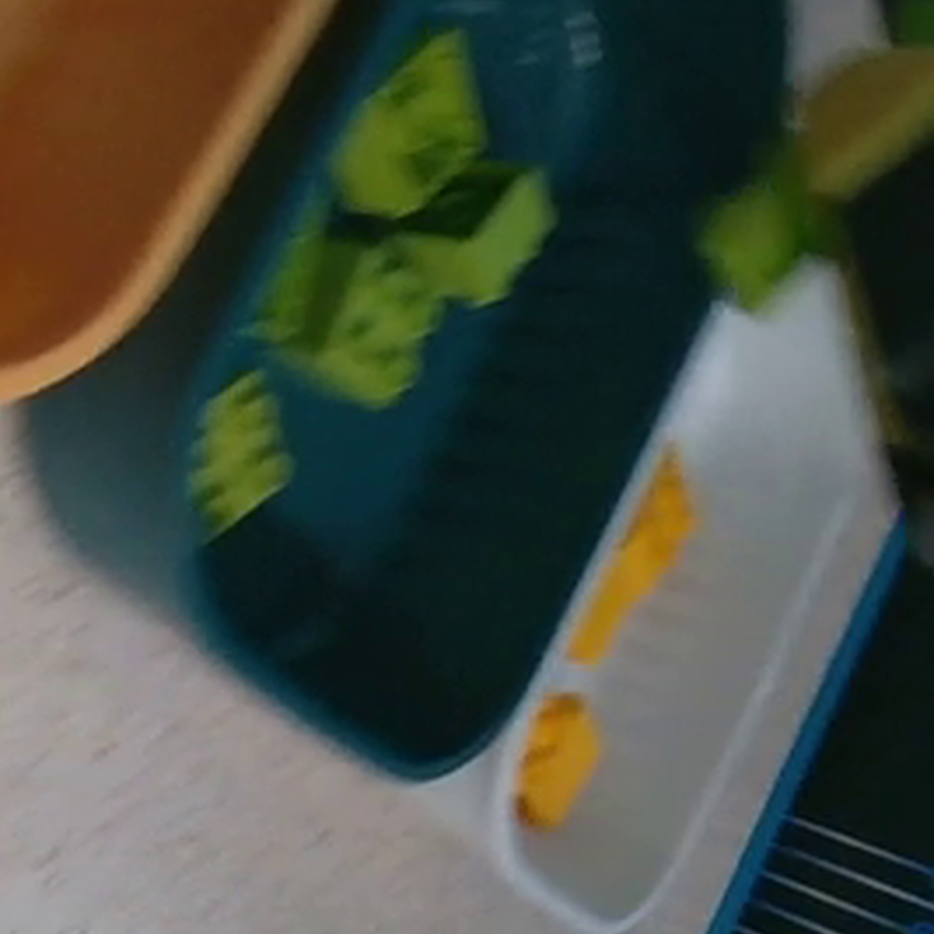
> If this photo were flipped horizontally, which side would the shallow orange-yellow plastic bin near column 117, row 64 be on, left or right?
right
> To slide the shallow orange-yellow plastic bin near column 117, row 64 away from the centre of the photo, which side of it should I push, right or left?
right
